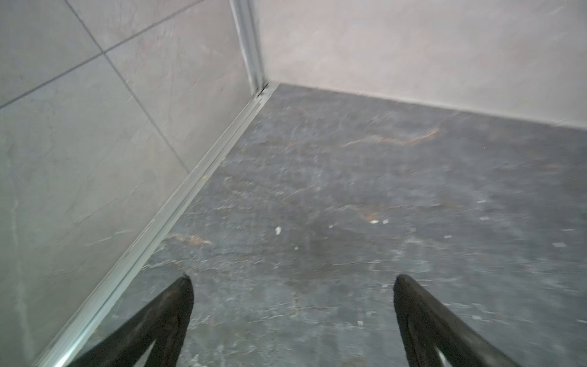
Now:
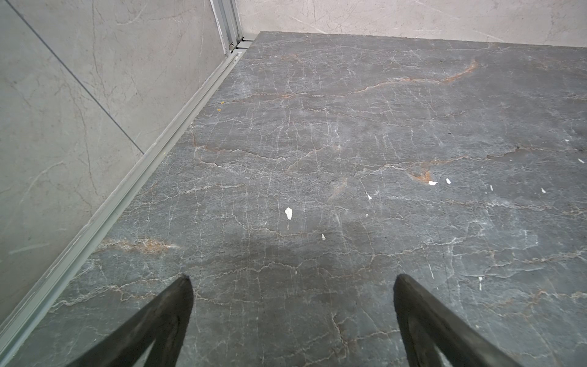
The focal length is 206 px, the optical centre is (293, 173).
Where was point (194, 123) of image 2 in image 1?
[226, 159]
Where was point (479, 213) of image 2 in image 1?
[398, 246]
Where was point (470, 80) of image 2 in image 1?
[428, 144]
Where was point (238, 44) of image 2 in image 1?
[263, 90]
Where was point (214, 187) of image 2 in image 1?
[234, 207]
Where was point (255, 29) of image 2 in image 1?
[277, 78]
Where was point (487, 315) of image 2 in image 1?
[380, 306]
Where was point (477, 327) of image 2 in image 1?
[372, 312]
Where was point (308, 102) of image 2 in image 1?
[304, 150]
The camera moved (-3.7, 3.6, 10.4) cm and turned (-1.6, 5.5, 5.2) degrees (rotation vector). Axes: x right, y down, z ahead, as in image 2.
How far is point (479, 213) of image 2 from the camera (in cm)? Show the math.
In image 1: (398, 246)
Lens distortion: small
Without the rotation = (398, 246) rotated by (1.6, -5.5, -5.2) degrees = (379, 228)
Parallax in x = 379 − 479 = -100 px
Pixels from centre = 379 − 293 = 86 px
Depth = (focal length × move right − pixels from centre × move ahead) ÷ parallax = (206 × (-3.7) − 86 × 10.4) ÷ (-100) = (-762.2 − 894.4) ÷ (-100) = -1656.6 ÷ (-100) = 16.6 cm
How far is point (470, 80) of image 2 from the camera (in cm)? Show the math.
In image 1: (428, 144)
Lens distortion: small
Without the rotation = (428, 144) rotated by (1.6, -5.5, -5.2) degrees = (399, 129)
Parallax in x = 399 − 470 = -71 px
Pixels from centre = 399 − 293 = 106 px
Depth = (focal length × move right − pixels from centre × move ahead) ÷ parallax = (206 × (-3.7) − 106 × 10.4) ÷ (-71) = (-762.2 − 1102.4) ÷ (-71) = -1864.6 ÷ (-71) = 26.3 cm
